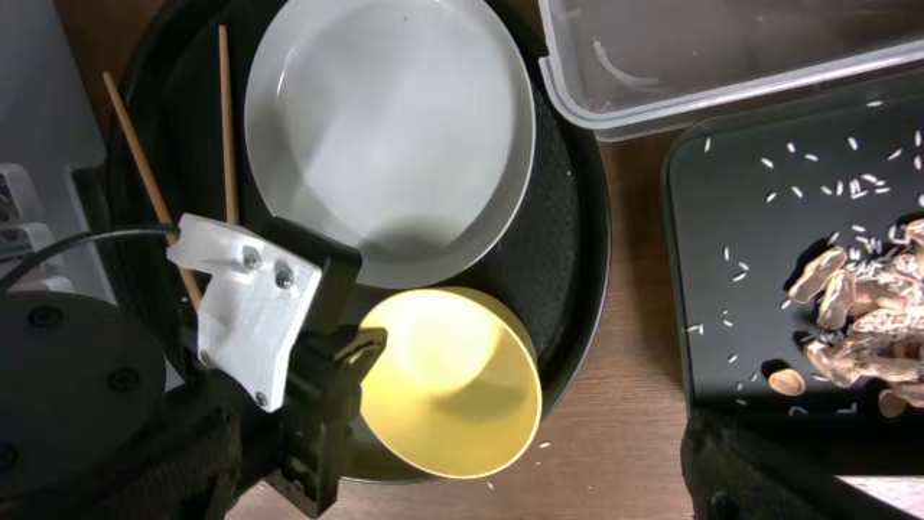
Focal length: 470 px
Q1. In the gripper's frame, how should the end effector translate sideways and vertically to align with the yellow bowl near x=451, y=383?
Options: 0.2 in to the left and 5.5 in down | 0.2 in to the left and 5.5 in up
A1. 0.2 in to the left and 5.5 in down

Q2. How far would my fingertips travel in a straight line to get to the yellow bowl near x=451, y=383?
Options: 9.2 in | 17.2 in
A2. 9.2 in

